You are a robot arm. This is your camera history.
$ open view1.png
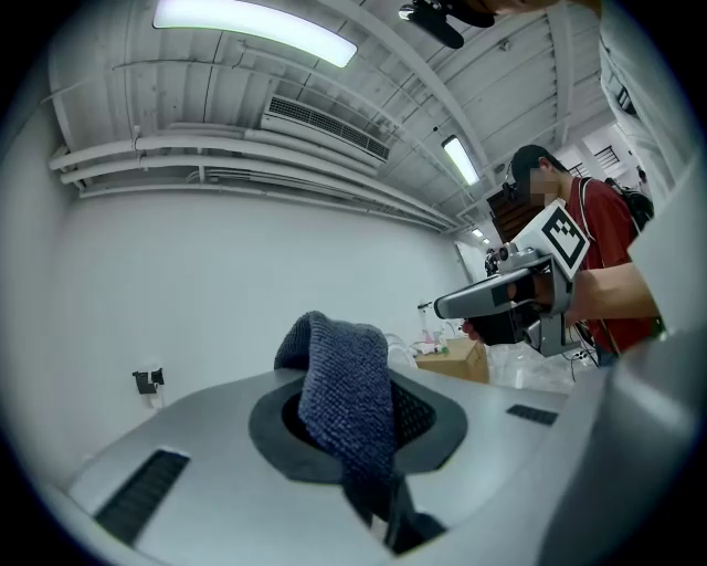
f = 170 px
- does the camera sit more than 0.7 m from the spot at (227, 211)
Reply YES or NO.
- YES
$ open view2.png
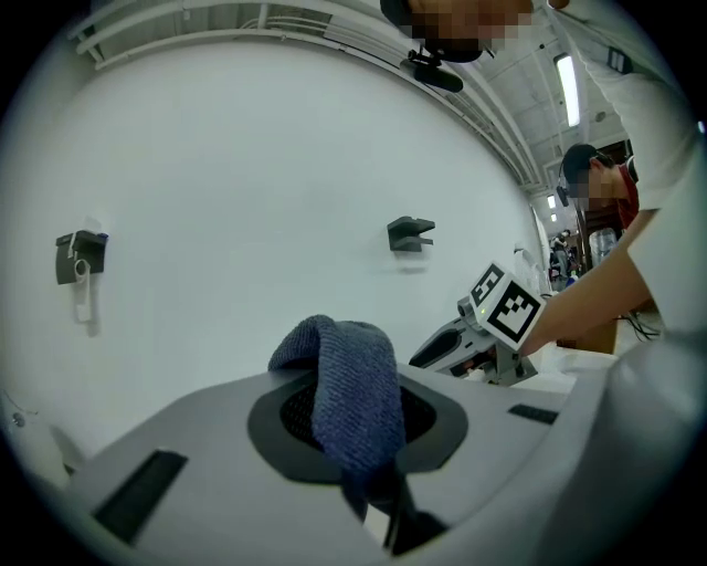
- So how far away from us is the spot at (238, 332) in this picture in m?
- 0.36 m or so.
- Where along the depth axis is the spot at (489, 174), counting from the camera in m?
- 1.29 m.
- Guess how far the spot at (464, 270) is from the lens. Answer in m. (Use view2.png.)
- It's 0.81 m away.
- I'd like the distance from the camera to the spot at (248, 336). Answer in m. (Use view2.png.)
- 0.38 m or so.
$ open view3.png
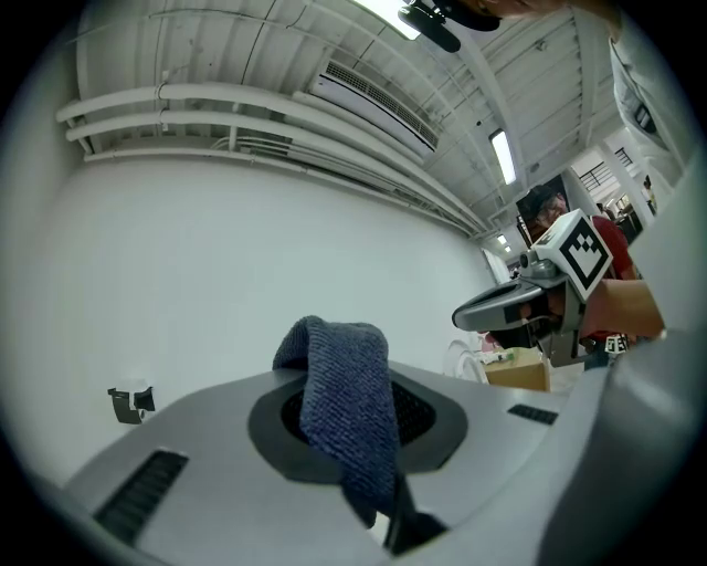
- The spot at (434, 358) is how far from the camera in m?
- About 1.26 m from the camera.
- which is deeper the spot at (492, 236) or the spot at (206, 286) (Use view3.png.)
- The spot at (492, 236) is the more distant one.
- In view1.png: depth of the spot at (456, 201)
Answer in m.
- Approximately 3.11 m.
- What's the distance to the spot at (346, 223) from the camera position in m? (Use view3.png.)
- The spot at (346, 223) sits about 1.30 m away.
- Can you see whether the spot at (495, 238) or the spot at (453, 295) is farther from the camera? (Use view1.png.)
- The farther one is the spot at (495, 238).
